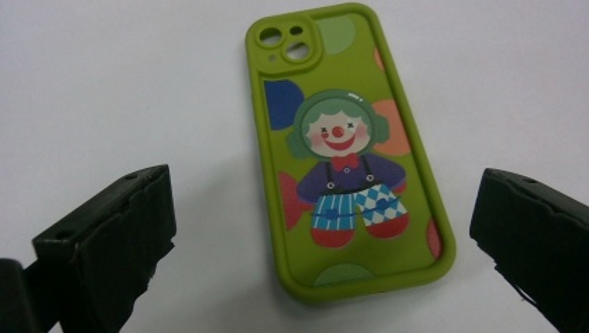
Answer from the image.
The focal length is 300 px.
1. the spot at (427,193) or the spot at (36,75) nearer to camera
the spot at (427,193)
2. Tell me how far it is between the case at (343,151) and the spot at (109,86).
roughly 5.7 inches
3. Range to the spot at (109,86)?
roughly 7.0 inches
4. The spot at (260,135) — depth?
roughly 5.8 inches
